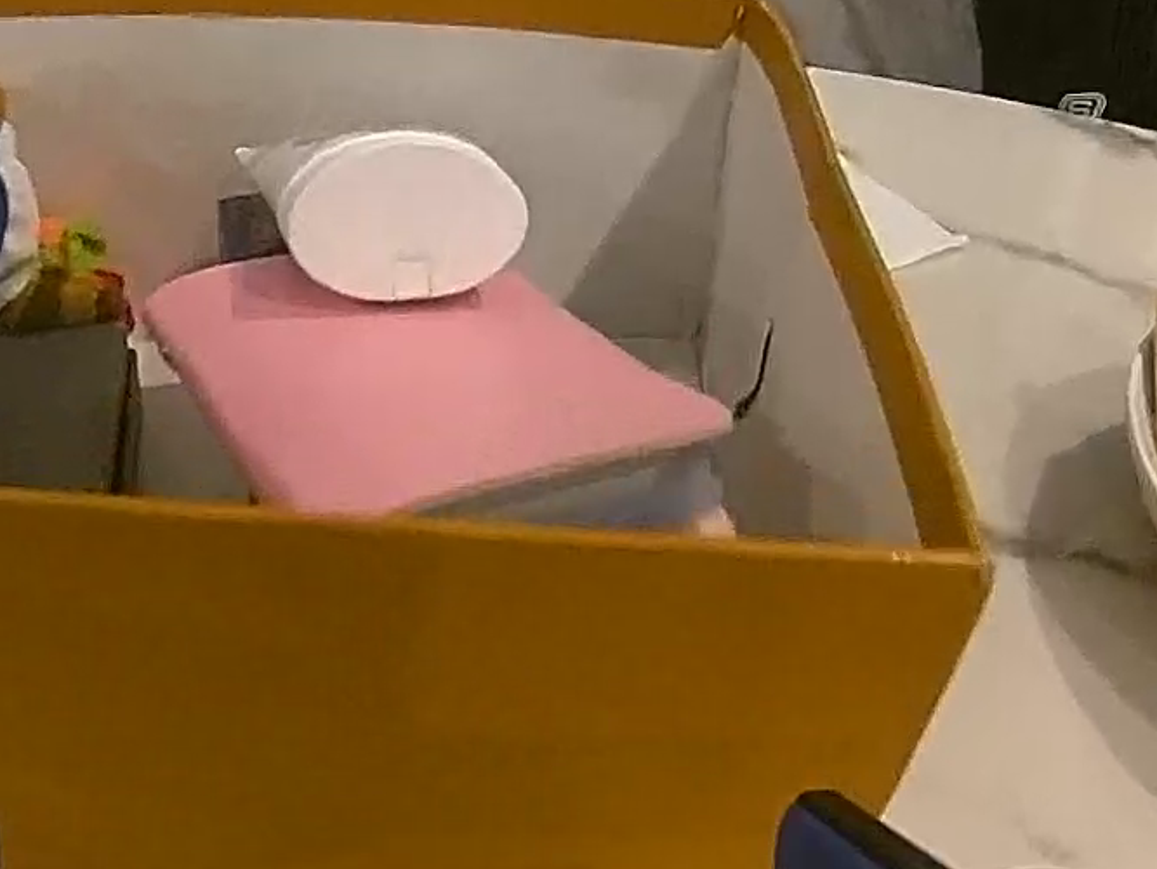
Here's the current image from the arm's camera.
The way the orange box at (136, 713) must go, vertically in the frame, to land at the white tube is up.
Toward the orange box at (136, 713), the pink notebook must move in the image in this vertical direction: down.
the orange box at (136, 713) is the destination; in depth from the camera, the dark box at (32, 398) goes closer
